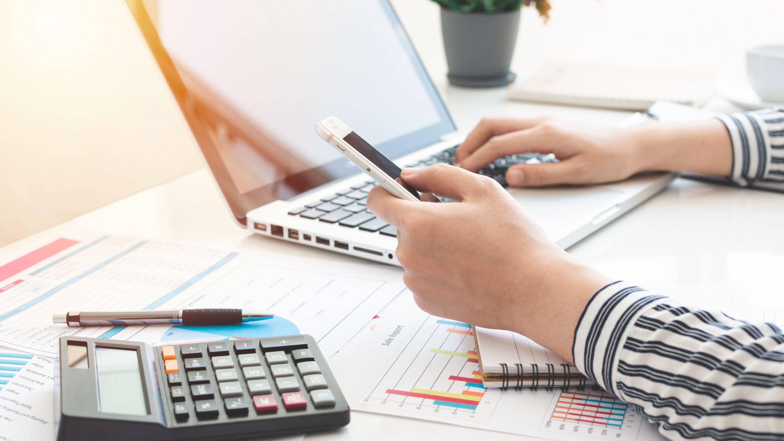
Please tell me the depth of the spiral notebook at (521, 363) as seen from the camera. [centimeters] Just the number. 57.6
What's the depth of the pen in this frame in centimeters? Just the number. 63.2
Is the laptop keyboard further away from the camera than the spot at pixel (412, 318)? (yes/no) yes
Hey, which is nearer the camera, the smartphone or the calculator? calculator
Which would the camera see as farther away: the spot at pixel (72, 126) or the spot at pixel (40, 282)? spot at pixel (72, 126)
